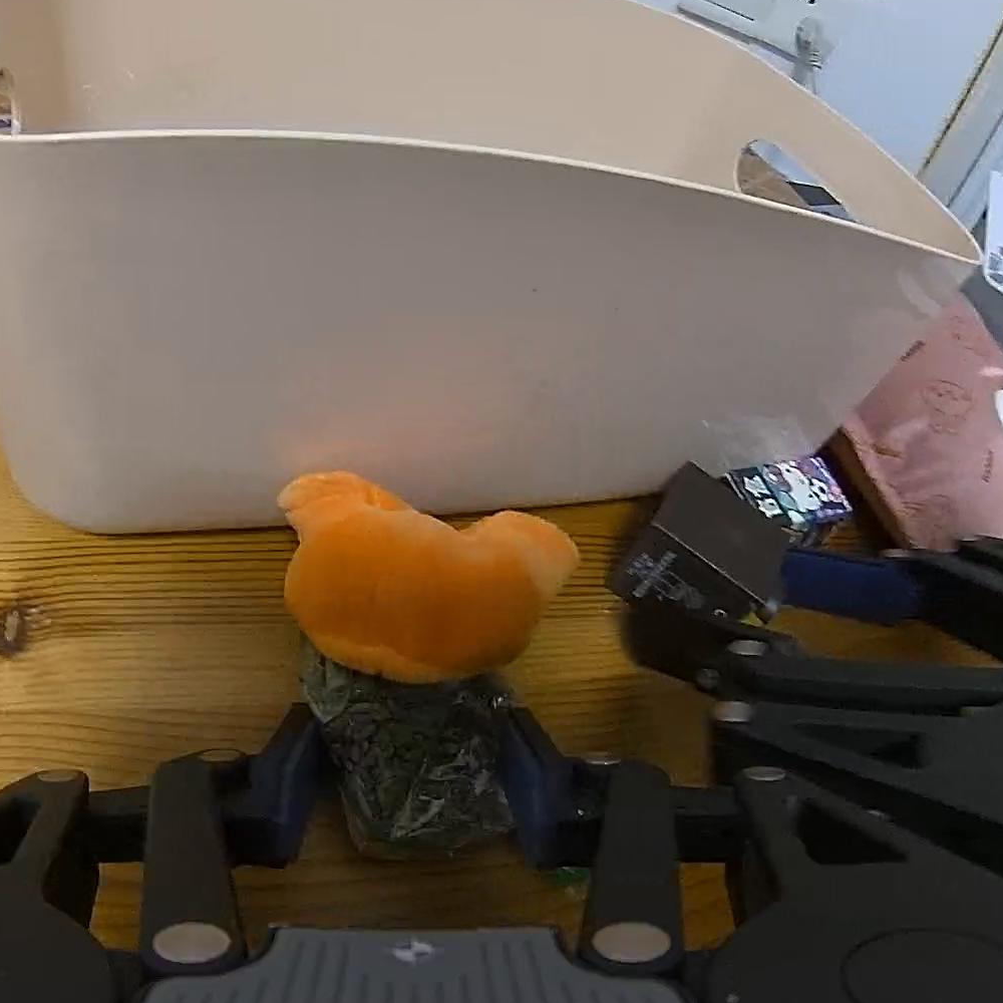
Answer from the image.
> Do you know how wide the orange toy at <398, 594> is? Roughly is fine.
about 3 cm
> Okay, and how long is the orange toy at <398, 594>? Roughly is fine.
about 5 cm
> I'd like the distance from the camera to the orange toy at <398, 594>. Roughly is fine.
about 13 cm
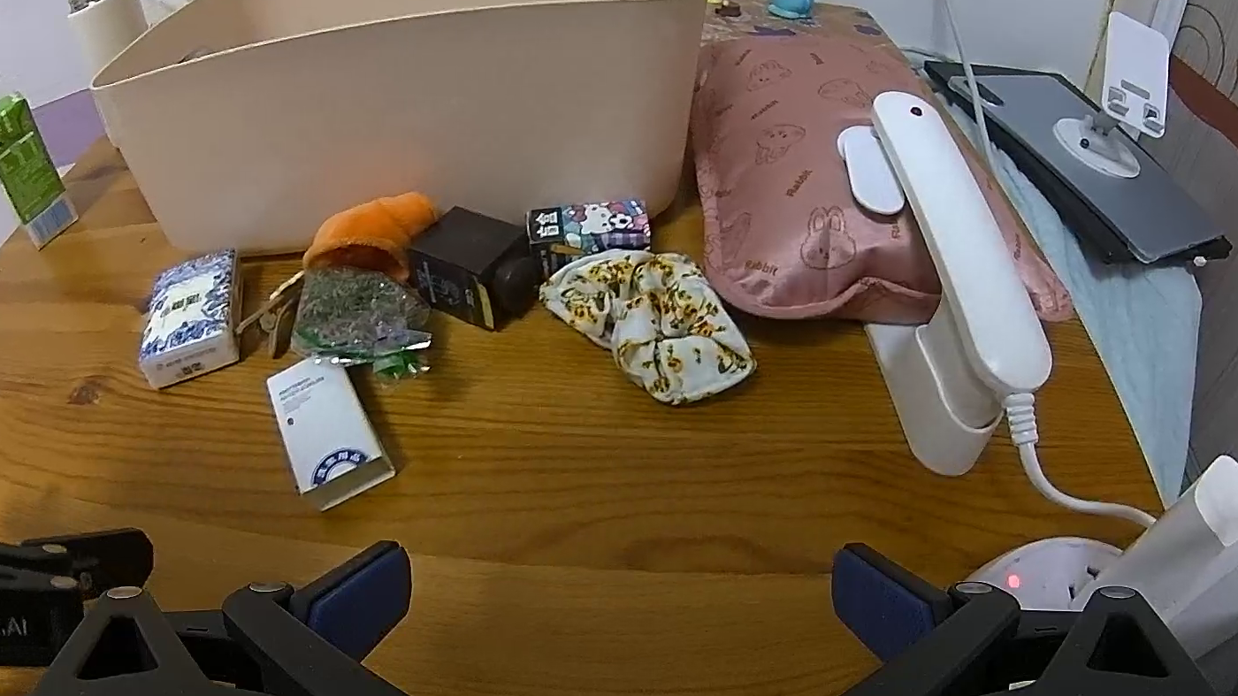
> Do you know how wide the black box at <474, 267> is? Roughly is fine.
about 5 cm
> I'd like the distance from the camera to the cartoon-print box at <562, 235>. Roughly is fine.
about 27 cm
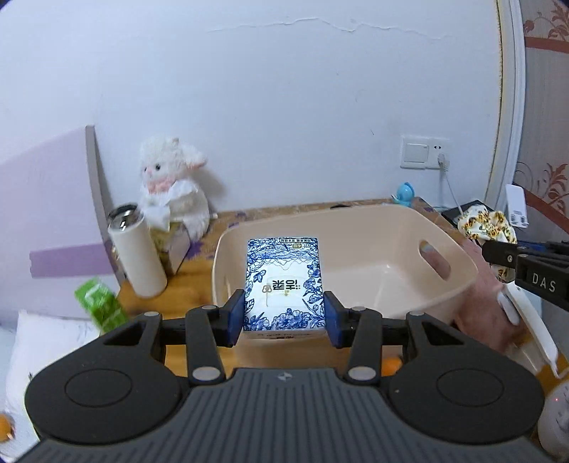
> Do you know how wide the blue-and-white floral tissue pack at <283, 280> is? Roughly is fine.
about 4 cm
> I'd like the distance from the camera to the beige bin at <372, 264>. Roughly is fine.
about 44 cm
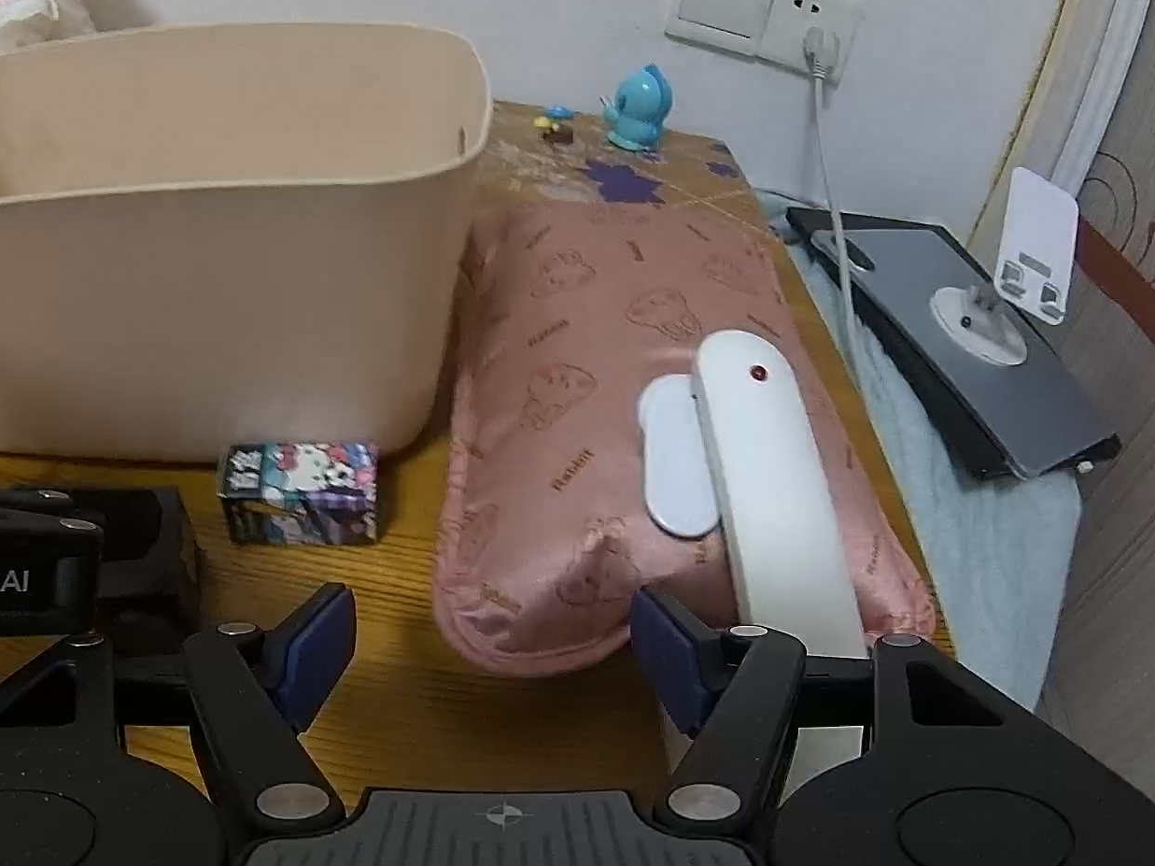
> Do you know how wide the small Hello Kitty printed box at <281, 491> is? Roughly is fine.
about 3 cm
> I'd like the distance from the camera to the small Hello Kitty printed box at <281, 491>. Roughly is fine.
about 21 cm
